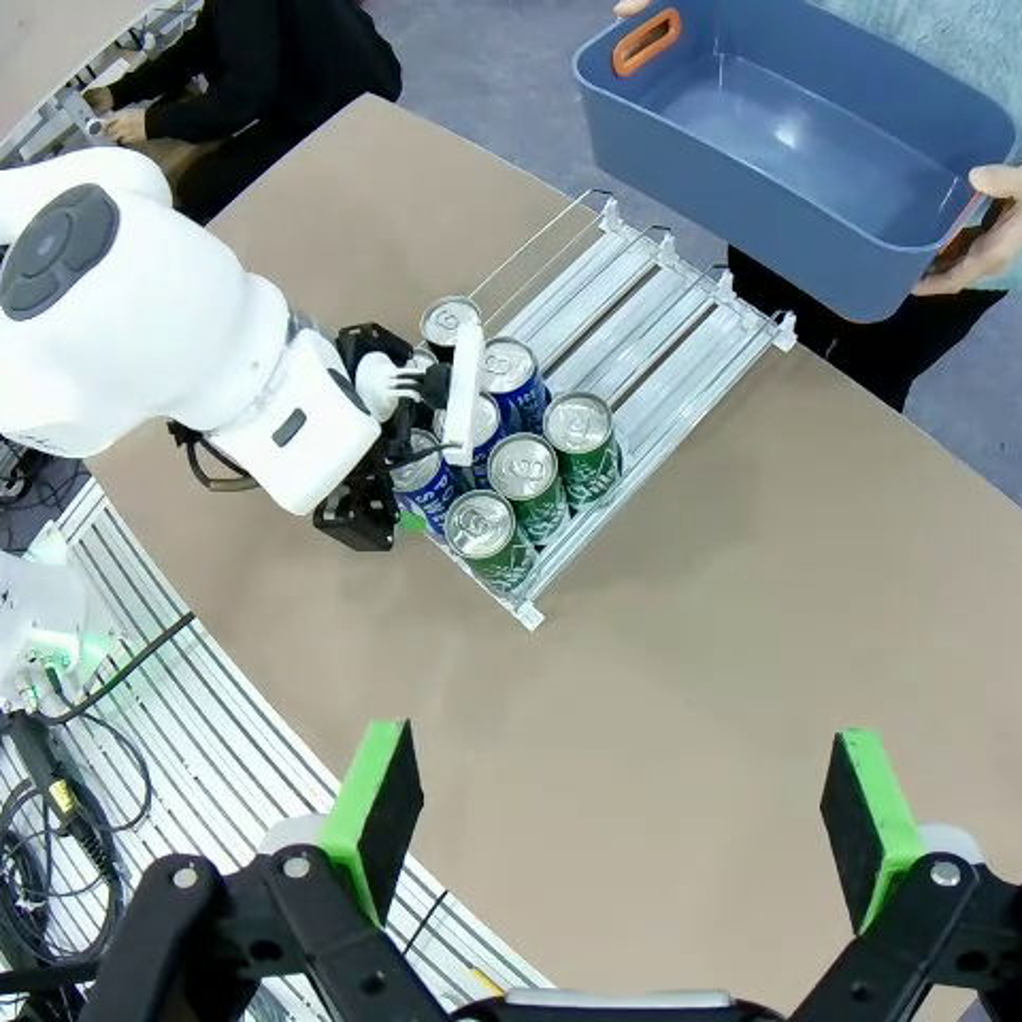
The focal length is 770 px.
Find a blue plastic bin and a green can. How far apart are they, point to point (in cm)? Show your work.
Blue plastic bin: pixel (808, 139), depth ~ 54.1 cm
Green can: pixel (522, 467), depth ~ 55.2 cm
Offset in the image plane ~ 34.5 cm
Depth offset = 55.2 - 54.1 = 1.1 cm
Total distance = sqrt(offset in the image plane**2 + depth offset**2) = sqrt(34.5**2 + 1.1**2) = 34.5 cm
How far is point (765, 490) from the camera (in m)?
0.680
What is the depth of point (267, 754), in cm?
76.6
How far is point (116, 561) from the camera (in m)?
0.851
